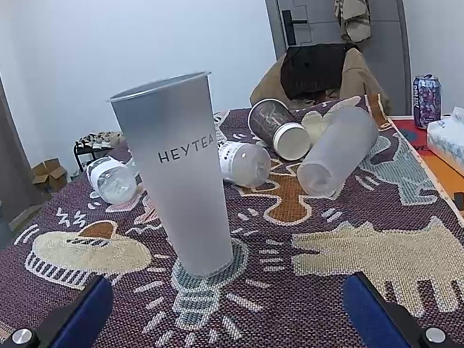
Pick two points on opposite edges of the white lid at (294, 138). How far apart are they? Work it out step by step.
Physical span ≈ 6.1 cm
Edges: (277, 152), (305, 130)
Span in the image = √((305 - 277)² + (152 - 130)²) = 36 px
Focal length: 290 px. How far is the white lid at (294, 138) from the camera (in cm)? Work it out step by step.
Depth = focal length · physical span / span in the image = 290 · 6.1 / 36 = 49.1 cm
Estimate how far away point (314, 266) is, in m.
0.266
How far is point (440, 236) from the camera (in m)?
0.245
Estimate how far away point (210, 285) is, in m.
0.274
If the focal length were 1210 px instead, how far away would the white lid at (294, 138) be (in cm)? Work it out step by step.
Depth = focal length · physical span / span in the image = 1210 · 6.1 / 36 = 205.0 cm
